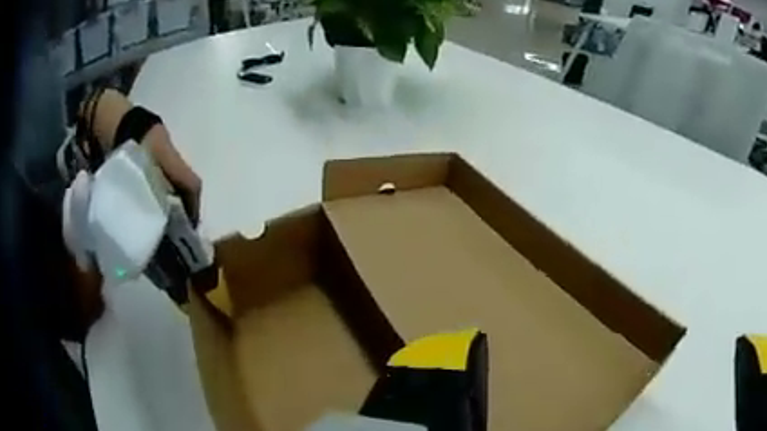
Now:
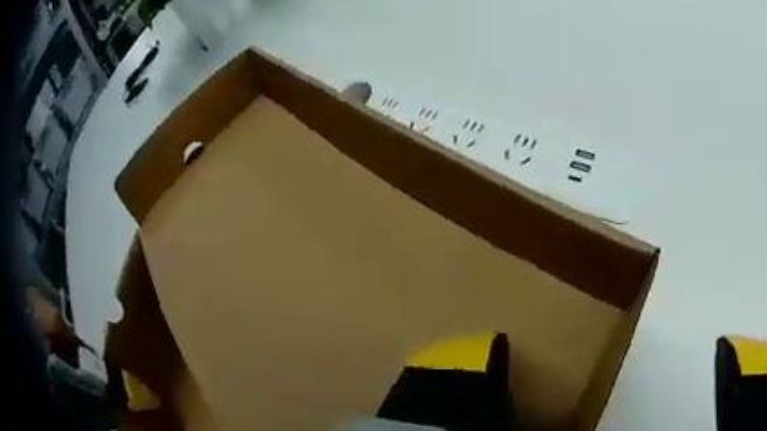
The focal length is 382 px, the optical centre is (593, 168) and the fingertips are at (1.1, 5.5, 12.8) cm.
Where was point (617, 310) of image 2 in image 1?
[650, 360]
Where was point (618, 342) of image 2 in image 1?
[642, 377]
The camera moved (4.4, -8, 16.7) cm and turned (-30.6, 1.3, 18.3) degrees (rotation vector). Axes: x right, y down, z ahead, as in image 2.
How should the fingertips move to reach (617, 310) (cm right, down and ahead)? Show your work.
In image 1: (650, 360)
Lens distortion: too large to triangulate
Depth ≈ 14.0 cm
Right of the camera ≈ 0.9 cm
Down from the camera ≈ 5.5 cm
Offset = (right, down, depth) − fingertips = (0.9, 5.5, 14.0) − (1.1, 5.5, 12.8) = (-0.2, 0.0, 1.2) cm
Between the fingers? maybe
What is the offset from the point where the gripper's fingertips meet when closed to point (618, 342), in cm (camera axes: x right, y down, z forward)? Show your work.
In image 1: (642, 377)
Lens distortion: too large to triangulate
Depth ≈ 12.0 cm
Right of the camera ≈ 0.8 cm
Down from the camera ≈ 5.9 cm
Offset = (right, down, depth) − fingertips = (0.8, 5.9, 12.0) − (1.1, 5.5, 12.8) = (-0.3, 0.4, -0.8) cm
Between the fingers? yes
